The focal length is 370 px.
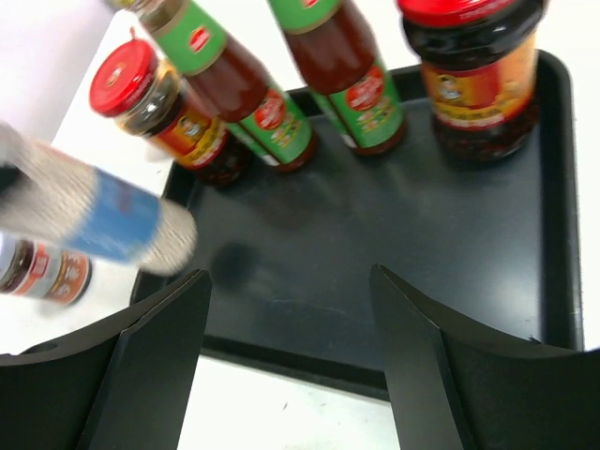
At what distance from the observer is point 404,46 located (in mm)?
325

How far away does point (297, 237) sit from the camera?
307mm

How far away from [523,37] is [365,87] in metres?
0.09

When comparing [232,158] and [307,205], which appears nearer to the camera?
[307,205]

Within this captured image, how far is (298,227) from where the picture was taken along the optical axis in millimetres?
310

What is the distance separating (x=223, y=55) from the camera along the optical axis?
0.23 meters

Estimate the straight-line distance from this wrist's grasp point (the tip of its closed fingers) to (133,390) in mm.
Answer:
76

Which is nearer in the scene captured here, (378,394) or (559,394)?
(559,394)

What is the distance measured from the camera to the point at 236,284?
31.9cm

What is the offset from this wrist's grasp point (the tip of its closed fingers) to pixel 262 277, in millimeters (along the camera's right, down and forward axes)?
(-28, 22, 161)

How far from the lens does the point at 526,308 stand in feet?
0.70

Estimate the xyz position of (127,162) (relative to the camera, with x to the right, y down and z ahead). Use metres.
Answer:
(-0.223, -0.084, 0.470)

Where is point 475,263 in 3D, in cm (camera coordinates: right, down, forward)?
(11.2, 2.3, 23.6)

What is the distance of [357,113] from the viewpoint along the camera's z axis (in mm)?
248

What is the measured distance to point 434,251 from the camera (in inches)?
9.87

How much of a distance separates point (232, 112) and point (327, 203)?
10.4 centimetres

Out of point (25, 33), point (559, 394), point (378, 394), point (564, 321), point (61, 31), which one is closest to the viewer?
point (559, 394)

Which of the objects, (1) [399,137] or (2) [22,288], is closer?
(1) [399,137]

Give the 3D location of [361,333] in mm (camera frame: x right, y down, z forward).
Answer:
(41, 72, 254)

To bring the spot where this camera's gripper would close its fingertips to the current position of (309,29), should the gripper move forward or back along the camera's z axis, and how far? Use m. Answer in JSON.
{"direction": "forward", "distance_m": 0.046}

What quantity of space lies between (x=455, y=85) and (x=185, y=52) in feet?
0.51

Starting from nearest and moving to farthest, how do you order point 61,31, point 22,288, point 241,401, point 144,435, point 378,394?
point 144,435 → point 378,394 → point 241,401 → point 22,288 → point 61,31

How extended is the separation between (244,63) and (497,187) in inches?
7.43

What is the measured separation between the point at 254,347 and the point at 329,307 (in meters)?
0.07

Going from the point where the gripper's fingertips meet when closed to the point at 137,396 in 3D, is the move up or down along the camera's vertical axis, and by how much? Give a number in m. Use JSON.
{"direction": "down", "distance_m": 0.020}

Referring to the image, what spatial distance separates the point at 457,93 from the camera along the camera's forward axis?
198mm

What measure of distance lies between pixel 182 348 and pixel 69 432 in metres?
0.05
